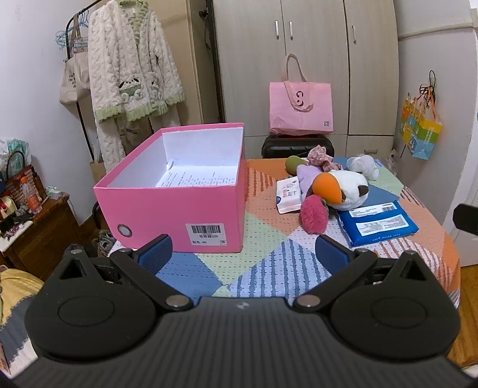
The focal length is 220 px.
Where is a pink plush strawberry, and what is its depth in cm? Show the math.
Position in the image: (314, 216)
Endpoints: (312, 234), (315, 194)
Apparent size = √((315 - 312)² + (234 - 194)²) = 40 px
Actual size ≈ 5.9 cm
Depth = focal length × actual size / apparent size = 220 × 5.9 / 40 = 32.5 cm
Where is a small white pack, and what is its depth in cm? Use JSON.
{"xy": [288, 191], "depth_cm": 38.3}
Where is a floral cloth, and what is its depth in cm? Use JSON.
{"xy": [320, 155], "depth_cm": 40.8}
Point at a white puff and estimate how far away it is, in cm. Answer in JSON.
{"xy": [363, 166], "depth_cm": 40.8}
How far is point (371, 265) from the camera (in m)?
0.07
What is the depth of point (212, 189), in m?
0.25
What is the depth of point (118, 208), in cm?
27.0
